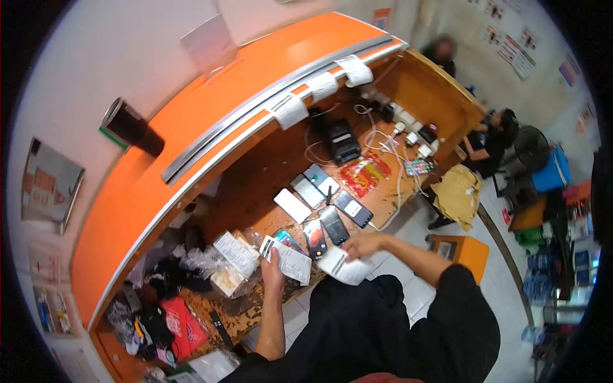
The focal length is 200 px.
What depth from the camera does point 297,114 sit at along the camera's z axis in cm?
47.4

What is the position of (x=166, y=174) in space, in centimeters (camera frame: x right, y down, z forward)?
(-36.8, -5.6, 41.6)

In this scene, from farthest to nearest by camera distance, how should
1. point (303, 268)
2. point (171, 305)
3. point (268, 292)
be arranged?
point (171, 305)
point (303, 268)
point (268, 292)

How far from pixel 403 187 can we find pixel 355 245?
0.434 meters

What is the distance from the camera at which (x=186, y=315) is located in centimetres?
67.9

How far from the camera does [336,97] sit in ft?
2.891

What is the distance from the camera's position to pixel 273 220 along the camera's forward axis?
2.673 ft

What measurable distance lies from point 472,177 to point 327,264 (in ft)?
3.940

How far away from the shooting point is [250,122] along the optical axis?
441 mm

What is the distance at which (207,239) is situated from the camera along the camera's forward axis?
80.0cm

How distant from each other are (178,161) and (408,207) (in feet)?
5.177

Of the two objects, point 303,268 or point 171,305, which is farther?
point 171,305

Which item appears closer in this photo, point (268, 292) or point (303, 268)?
point (268, 292)

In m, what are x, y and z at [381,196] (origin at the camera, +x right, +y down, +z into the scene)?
(0.308, 0.000, 0.776)

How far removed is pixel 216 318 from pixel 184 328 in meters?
0.213

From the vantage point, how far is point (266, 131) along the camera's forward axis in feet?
1.573

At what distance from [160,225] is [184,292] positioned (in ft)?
1.743

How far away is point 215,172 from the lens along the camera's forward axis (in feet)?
1.492

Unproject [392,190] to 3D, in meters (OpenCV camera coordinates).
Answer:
(0.361, -0.025, 0.776)

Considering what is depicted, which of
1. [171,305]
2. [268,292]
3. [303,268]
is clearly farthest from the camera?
[171,305]

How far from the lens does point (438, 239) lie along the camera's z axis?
3.911 feet

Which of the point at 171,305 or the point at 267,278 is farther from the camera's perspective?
the point at 171,305

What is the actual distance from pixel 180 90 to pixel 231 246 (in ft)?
2.027
